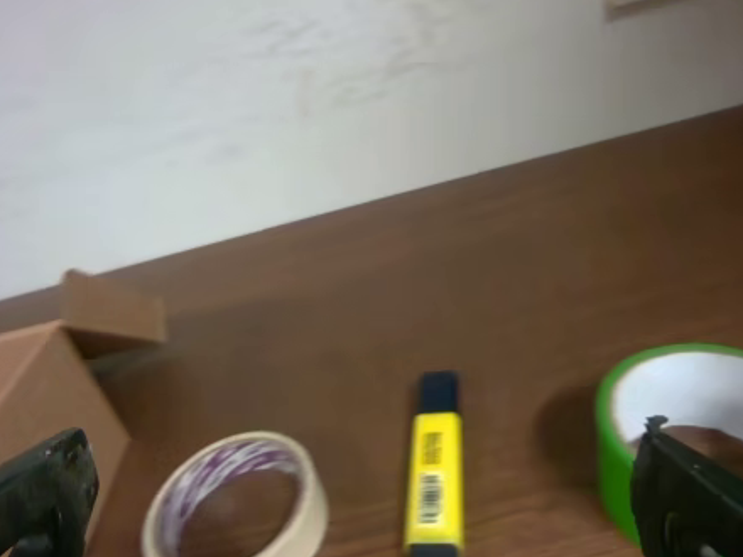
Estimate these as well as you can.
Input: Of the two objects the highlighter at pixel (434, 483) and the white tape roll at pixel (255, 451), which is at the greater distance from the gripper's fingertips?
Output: the white tape roll
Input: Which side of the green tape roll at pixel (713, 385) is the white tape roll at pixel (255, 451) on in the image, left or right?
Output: left
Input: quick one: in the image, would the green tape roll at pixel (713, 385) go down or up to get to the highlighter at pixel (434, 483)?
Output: down
